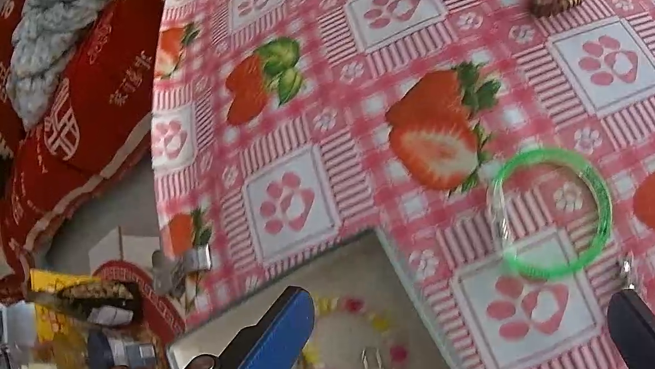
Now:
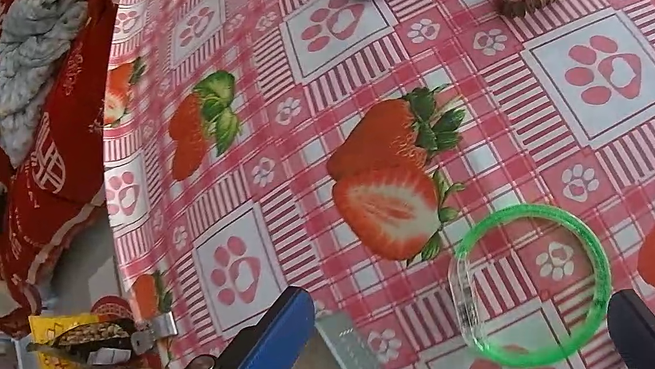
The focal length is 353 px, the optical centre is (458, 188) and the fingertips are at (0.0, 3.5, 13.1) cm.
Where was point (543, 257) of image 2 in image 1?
[559, 193]
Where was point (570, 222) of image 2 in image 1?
[580, 169]
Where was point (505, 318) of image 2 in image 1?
[526, 240]
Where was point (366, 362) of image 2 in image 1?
[409, 277]
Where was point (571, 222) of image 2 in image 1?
[581, 170]
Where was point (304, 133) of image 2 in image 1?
[365, 90]
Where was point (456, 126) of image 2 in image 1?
[494, 92]
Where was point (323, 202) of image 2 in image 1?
[379, 144]
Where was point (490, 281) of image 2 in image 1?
[516, 209]
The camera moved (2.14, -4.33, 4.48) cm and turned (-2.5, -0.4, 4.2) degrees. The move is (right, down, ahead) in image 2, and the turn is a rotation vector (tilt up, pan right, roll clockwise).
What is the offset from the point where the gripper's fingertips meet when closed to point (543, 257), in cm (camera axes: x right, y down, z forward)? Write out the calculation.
Same point in image 1: (559, 193)
Lens distortion: small
Corrected for the turn = (559, 193) rotated by (2.5, 0.4, -4.2) degrees = (561, 170)
Parallax in y = 170 - 257 = -87 px
Pixels from centre = 170 - 188 = -18 px
Depth = (focal length * move down - pixels from centre * move ahead) / parallax = (353 * (-4.33) - (-18) * 4.48) / (-87) = (-1528.49 - (-80.64)) / (-87) = -1447.85 / (-87) = 16.6 cm
Right of the camera ≈ 4.2 cm
Down from the camera ≈ 3.4 cm
Offset = (right, down, depth) - fingertips = (4.2, 3.4, 16.6) - (0.0, 3.5, 13.1) = (4.2, -0.1, 3.5) cm
Would the fingertips close on that exact spot? no
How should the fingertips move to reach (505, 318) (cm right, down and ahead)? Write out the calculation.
Same point in image 1: (526, 240)
Lens distortion: small
Corrected for the turn = (526, 240) rotated by (2.5, 0.4, -4.2) degrees = (531, 219)
Parallax in y = 219 - 318 = -99 px
Pixels from centre = 219 - 188 = 31 px
Depth = (focal length * move down - pixels from centre * move ahead) / parallax = (353 * (-4.33) - 31 * 4.48) / (-99) = (-1528.49 - 138.88) / (-99) = -1667.37 / (-99) = 16.8 cm
Right of the camera ≈ 2.3 cm
Down from the camera ≈ 6.6 cm
Offset = (right, down, depth) - fingertips = (2.3, 6.6, 16.8) - (0.0, 3.5, 13.1) = (2.3, 3.1, 3.7) cm
Would the fingertips close on that exact spot? no
